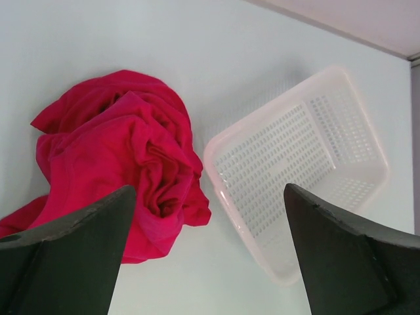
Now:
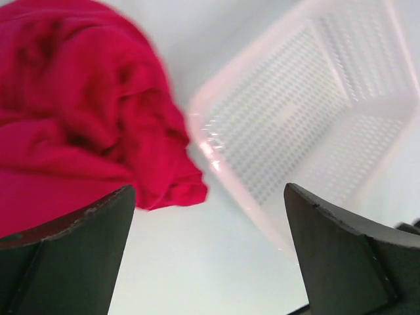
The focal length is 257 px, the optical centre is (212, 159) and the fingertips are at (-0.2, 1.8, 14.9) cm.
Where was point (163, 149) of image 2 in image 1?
[182, 176]
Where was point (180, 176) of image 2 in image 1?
[191, 200]
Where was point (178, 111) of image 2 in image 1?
[195, 153]
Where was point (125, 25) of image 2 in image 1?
[167, 93]
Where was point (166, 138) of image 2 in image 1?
[183, 170]
